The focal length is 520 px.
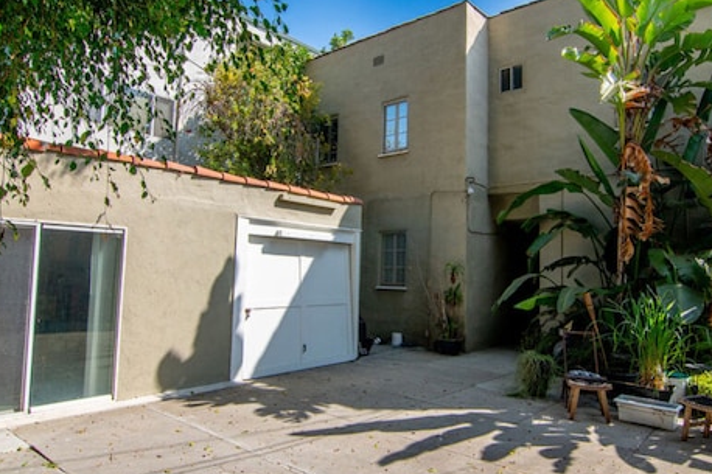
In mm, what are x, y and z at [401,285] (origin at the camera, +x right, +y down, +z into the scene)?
(1169, 1190, 12986)

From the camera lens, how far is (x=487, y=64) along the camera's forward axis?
12.8 metres

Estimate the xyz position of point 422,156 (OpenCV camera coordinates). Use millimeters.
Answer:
(1655, -2001, 12790)

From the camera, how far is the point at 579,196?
1083 cm

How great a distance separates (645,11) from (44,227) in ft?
28.1

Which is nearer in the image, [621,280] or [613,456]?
[613,456]

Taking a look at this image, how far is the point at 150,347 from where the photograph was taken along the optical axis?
24.4 ft

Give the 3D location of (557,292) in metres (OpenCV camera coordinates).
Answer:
(3.44, 0.95, 8.67)

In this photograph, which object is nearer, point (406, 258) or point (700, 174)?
point (700, 174)

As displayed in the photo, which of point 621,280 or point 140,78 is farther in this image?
point 621,280

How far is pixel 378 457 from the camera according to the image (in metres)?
5.26

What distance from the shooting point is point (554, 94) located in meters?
11.5

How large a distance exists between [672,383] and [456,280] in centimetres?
558

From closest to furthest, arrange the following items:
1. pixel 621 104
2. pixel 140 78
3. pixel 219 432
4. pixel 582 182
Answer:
pixel 140 78
pixel 219 432
pixel 621 104
pixel 582 182

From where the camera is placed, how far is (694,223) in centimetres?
937

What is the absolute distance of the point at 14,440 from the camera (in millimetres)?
5836

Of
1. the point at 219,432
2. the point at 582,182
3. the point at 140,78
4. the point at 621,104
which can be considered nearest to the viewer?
the point at 140,78

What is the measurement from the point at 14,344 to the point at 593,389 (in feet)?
22.4

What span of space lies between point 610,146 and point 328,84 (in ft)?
29.4

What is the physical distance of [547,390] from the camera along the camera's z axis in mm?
7934

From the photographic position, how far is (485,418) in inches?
259

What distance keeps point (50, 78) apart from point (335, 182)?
976cm

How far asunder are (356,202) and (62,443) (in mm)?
6557
